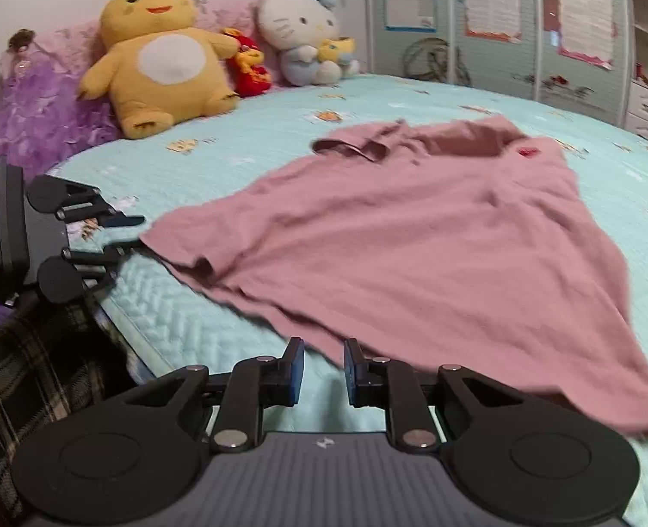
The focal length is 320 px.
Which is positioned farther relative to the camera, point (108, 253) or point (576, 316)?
point (108, 253)

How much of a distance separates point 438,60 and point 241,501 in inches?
108.51

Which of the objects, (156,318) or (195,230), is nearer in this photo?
(156,318)

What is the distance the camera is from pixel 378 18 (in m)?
2.09

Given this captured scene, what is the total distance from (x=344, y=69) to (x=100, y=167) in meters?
1.23

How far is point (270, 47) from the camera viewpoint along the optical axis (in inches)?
51.55

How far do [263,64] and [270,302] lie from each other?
1520 mm

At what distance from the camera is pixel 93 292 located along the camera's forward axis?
0.822ft

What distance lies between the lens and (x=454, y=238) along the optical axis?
0.916 ft

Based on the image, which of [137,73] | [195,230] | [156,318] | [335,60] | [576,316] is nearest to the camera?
[576,316]

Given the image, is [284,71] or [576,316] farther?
[284,71]

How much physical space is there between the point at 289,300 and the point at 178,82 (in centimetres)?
93.5

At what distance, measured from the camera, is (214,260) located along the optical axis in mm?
254

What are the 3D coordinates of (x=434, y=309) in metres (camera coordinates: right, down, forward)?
(0.076, 0.031, 0.209)

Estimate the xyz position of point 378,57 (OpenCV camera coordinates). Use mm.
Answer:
(459, -1773, 2331)

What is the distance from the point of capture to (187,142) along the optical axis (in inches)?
27.22

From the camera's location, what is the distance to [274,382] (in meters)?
0.10

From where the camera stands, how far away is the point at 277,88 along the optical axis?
135.3cm

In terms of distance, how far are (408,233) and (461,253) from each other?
5.4 cm

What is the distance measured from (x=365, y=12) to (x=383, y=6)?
0.566 feet

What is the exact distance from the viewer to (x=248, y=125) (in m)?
0.76

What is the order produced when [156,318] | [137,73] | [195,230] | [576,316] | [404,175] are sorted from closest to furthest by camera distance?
[576,316], [156,318], [195,230], [404,175], [137,73]

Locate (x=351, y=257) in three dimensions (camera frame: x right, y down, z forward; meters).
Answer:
(0.023, -0.005, 0.270)
